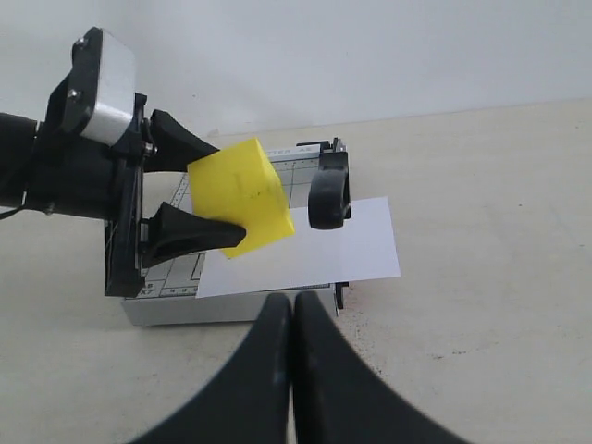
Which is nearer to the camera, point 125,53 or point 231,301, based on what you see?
point 125,53

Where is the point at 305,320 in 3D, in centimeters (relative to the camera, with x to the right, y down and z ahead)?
(0.2, 2.5, 9.8)

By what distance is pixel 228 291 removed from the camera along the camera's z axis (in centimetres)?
36.5

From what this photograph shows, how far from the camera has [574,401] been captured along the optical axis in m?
0.293

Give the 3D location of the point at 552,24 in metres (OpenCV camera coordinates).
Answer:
(0.312, -0.215, 0.556)

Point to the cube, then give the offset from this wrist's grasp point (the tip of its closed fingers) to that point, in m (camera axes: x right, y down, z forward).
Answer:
(242, 196), offset (-0.034, -0.036, 0.184)

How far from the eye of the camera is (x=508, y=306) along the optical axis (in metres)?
0.359

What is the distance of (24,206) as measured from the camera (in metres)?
0.276

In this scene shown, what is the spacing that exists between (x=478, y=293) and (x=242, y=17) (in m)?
0.430

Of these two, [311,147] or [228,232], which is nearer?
[228,232]

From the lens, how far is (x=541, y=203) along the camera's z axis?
451 mm

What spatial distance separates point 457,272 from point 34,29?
60.8cm

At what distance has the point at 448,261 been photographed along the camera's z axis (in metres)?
0.408

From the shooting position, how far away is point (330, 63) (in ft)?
1.991

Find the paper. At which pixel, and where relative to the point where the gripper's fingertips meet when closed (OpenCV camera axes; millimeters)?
(341, 245), offset (41, 5, 269)

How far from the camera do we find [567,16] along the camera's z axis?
0.549 metres

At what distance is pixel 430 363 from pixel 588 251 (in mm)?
182

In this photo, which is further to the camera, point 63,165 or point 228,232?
point 228,232

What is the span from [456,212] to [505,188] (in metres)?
0.066
